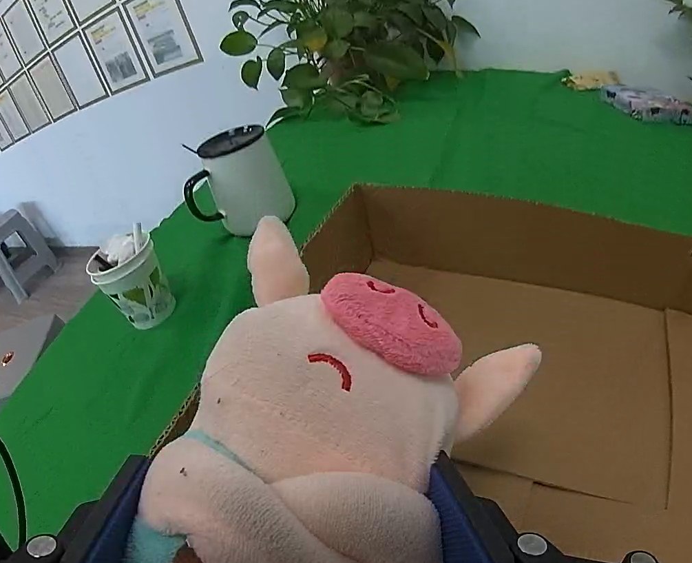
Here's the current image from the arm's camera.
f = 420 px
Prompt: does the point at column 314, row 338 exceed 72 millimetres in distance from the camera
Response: Yep.

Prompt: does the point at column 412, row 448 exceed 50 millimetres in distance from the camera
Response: Yep.

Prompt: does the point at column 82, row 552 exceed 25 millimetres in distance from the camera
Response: Yep.

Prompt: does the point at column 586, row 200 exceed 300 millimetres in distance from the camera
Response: Yep.

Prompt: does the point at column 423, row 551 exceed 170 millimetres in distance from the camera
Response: Nope.

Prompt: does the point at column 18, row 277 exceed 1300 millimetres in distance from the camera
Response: Yep.

